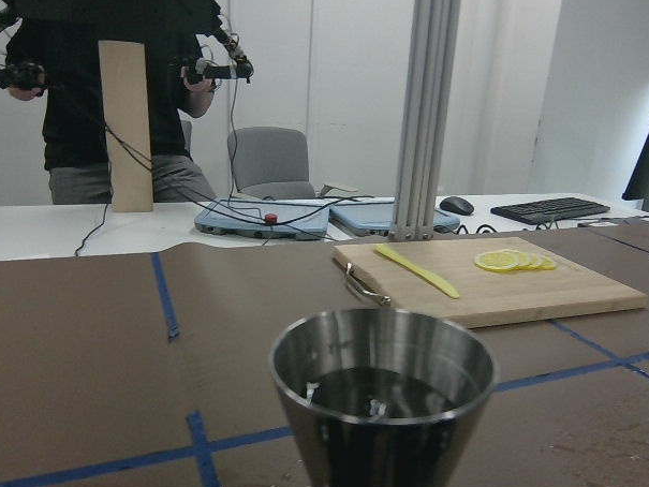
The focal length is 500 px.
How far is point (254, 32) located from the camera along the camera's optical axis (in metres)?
2.447

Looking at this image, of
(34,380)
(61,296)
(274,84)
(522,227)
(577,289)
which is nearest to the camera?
(34,380)

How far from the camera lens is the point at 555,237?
0.904 m

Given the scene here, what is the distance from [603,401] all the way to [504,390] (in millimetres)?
82

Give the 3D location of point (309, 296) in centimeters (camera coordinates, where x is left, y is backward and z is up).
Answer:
(1.7, -58.0, -6.2)

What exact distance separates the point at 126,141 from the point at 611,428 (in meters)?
1.122

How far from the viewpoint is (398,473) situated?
0.185m

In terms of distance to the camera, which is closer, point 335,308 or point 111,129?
point 335,308

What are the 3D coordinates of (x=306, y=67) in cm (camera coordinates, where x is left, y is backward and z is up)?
(9.4, -259.7, 91.5)

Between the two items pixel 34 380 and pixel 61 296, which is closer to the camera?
pixel 34 380

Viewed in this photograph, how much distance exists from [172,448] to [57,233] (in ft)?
2.793

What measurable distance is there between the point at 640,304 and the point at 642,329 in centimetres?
6.8

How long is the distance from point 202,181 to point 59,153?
16.18 inches

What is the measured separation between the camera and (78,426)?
347 millimetres

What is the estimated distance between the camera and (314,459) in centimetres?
19.9

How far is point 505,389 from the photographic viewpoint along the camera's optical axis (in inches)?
16.68

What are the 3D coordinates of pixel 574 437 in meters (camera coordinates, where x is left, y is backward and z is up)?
(-0.187, -0.368, -0.145)

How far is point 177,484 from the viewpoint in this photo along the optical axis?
304 mm

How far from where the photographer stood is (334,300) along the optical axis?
572 mm

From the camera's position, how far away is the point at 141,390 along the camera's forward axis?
390mm

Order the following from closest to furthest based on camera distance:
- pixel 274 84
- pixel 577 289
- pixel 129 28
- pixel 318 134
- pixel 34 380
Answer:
1. pixel 34 380
2. pixel 577 289
3. pixel 129 28
4. pixel 274 84
5. pixel 318 134

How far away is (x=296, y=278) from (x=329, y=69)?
224.5cm

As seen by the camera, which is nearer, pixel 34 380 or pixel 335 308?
pixel 34 380
